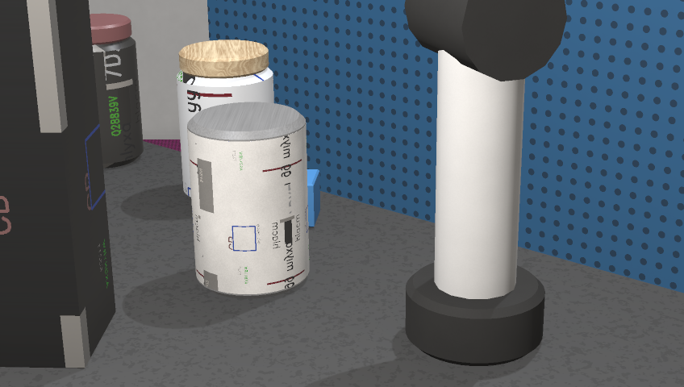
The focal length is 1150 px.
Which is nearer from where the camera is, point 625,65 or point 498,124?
point 498,124

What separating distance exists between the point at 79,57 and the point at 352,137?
578 mm

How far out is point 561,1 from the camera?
22.94 inches

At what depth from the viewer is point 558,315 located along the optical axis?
2.279 ft

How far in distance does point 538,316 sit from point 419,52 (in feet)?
1.63

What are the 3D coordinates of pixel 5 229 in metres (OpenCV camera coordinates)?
(-0.180, 0.019, 0.612)

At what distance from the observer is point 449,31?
1.903 feet

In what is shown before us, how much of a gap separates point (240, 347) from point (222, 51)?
0.917ft

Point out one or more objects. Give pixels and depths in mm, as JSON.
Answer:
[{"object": "can", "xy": [249, 198], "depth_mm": 695}]

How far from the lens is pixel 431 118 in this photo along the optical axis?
43.51 inches

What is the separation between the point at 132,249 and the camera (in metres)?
0.80

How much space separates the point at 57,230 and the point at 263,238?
5.51 inches

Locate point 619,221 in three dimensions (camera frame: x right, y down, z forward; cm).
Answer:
(24.2, 2.4, 100.1)

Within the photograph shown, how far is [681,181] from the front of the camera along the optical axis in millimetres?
952

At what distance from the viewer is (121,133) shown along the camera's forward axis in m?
0.96

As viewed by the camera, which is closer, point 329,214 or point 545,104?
point 329,214

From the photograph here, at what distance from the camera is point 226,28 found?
4.126ft

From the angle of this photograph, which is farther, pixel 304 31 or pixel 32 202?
pixel 304 31
